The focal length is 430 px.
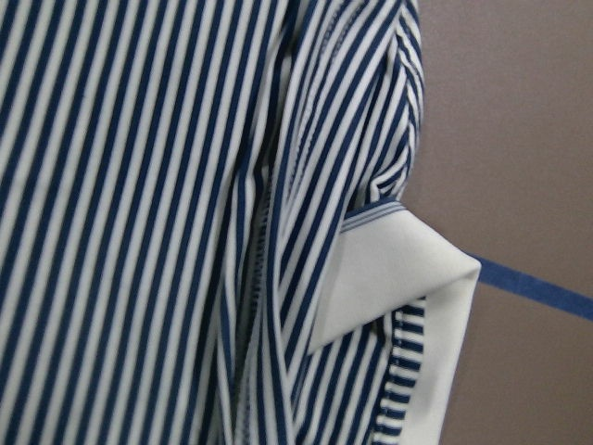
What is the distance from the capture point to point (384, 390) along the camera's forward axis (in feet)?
0.526

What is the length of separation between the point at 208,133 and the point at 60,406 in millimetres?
99

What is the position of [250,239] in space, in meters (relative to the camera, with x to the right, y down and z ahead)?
(-0.016, 0.006, 0.150)

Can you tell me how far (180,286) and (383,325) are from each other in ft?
0.249

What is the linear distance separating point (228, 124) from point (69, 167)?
2.07 inches

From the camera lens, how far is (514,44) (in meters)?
0.184

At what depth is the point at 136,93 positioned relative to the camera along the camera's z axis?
141 mm

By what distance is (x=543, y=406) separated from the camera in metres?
0.185

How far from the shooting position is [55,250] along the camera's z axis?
0.441 ft

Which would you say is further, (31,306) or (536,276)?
(536,276)

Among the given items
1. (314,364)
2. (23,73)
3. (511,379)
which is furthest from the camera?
(511,379)

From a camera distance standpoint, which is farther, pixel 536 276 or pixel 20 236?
pixel 536 276

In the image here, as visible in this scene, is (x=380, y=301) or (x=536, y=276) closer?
(x=380, y=301)

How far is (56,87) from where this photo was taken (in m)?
0.134

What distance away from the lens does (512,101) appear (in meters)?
0.183

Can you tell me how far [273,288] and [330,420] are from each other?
56 mm

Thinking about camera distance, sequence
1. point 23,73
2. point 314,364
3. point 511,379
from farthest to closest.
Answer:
point 511,379 > point 314,364 > point 23,73

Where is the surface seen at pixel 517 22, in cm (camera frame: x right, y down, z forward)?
(9.5, -8.6, 18.4)

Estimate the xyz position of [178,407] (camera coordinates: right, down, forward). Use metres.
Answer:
(-0.040, 0.062, 0.144)

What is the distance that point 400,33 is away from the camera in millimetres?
164

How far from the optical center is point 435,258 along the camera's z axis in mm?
156

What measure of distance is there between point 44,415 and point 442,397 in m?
0.138

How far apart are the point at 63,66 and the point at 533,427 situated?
228mm
